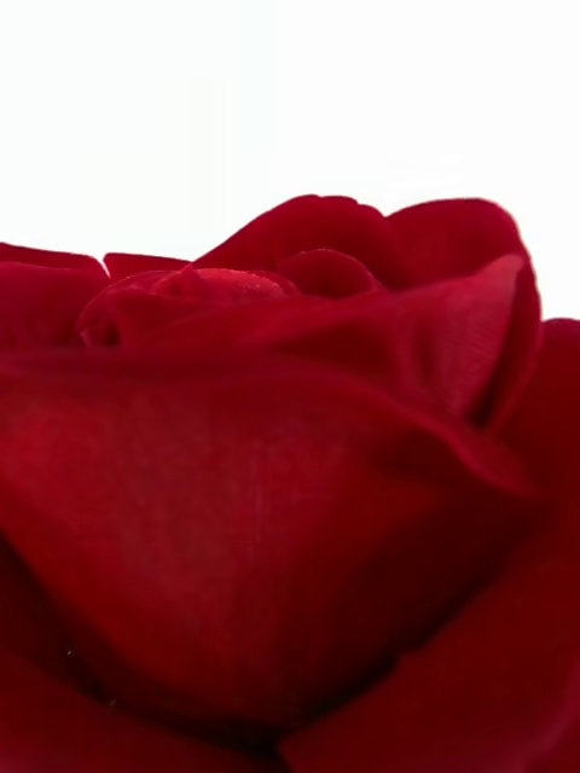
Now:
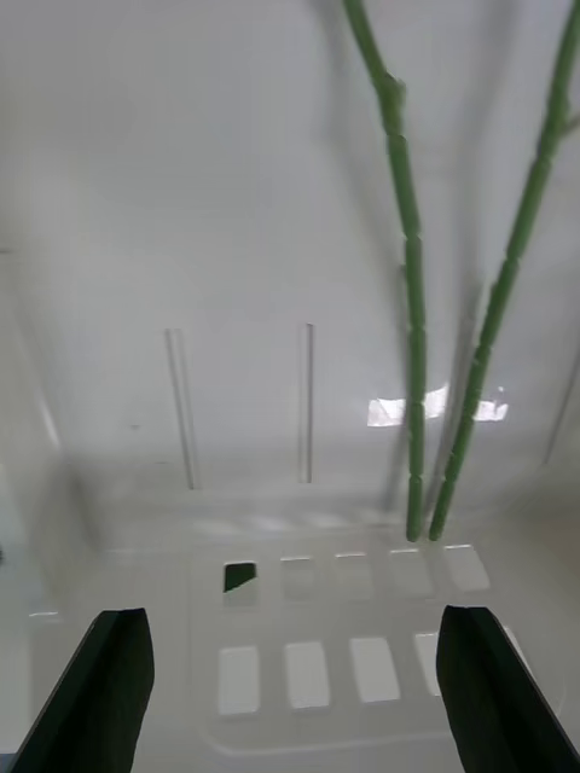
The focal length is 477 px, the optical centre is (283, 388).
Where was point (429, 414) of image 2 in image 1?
out of view
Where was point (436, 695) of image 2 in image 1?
out of view
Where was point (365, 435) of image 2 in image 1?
out of view
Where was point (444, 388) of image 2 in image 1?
out of view
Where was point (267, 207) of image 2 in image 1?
out of view
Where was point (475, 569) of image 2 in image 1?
out of view
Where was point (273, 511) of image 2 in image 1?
out of view
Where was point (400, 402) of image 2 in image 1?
out of view
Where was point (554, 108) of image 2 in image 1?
out of view
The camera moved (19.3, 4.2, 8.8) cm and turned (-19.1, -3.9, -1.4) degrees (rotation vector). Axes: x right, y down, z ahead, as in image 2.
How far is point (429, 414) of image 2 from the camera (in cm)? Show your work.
Same point in image 1: out of view, so can't triangulate
Estimated depth ~ 19.3 cm
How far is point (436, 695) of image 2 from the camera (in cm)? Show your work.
Same point in image 1: out of view, so can't triangulate
Estimated depth ~ 16.9 cm
